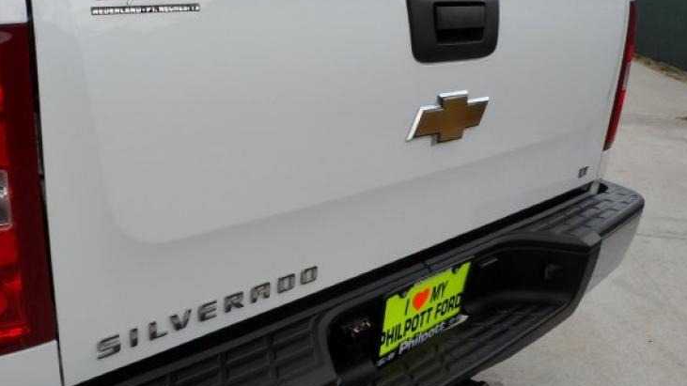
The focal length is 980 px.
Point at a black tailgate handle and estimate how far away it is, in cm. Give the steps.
Position in the image: (452, 24)
Edge pixels: (410, 26), (499, 21)
Span in the image = √((499 − 410)² + (26 − 21)²) = 89 px
Real span ≈ 18.9 cm
Distance from the camera = focal length × real span / span in the image = 980 × 18.9 / 89 = 208.1 cm
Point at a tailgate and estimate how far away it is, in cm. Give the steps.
Position in the image: (288, 101)
Edge pixels: (47, 160), (625, 24)
Span in the image = √((625 − 47)² + (160 − 24)²) = 594 px
Real span ≈ 110.3 cm
Distance from the camera = focal length × real span / span in the image = 980 × 110.3 / 594 = 182.0 cm
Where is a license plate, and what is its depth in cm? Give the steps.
Position in the image: (422, 312)
Edge pixels: (376, 355), (470, 268)
Span in the image = √((470 − 376)² + (355 − 268)²) = 128 px
Real span ≈ 29.3 cm
Distance from the camera = focal length × real span / span in the image = 980 × 29.3 / 128 = 224.3 cm
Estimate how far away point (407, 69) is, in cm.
199.2
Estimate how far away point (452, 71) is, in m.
2.078
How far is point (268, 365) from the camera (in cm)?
183.7
